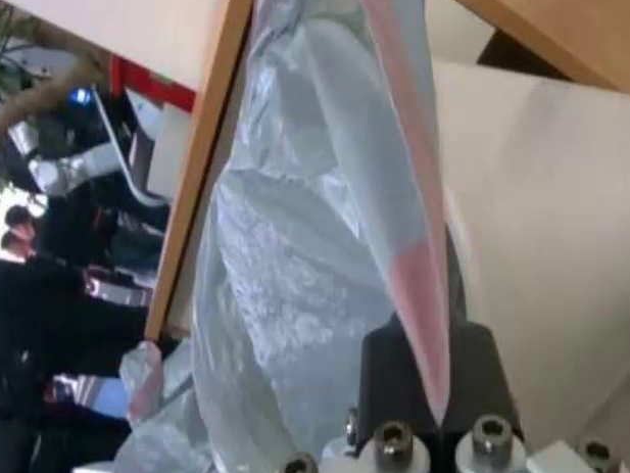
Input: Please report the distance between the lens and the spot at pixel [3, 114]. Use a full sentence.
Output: The depth of the spot at pixel [3, 114] is 1.384 m.
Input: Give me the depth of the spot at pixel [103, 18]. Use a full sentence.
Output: Along the camera's viewing axis, the spot at pixel [103, 18] is 0.749 m out.
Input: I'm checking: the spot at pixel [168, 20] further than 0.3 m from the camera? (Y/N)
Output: Y
